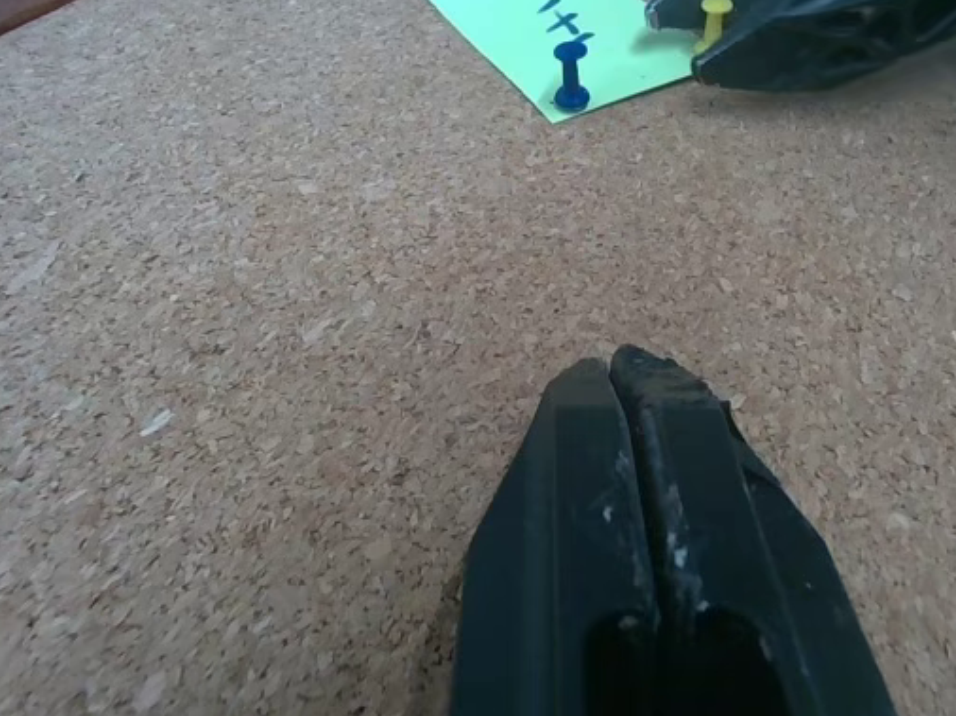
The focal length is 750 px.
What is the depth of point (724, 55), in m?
0.155
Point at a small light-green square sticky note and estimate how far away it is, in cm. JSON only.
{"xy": [518, 6], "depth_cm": 19.1}
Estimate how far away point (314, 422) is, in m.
0.103
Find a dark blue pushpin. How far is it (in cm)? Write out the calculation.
Location: (573, 97)
Edges: (571, 42), (571, 110)
Size in pixels = 110 - 42 = 68 px
Actual size ≈ 1.4 cm
Depth = focal length · actual size / size in pixels = 750 · 1.4 / 68 = 15.4 cm
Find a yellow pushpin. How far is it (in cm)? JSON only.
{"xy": [715, 6], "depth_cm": 16.8}
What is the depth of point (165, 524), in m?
0.092
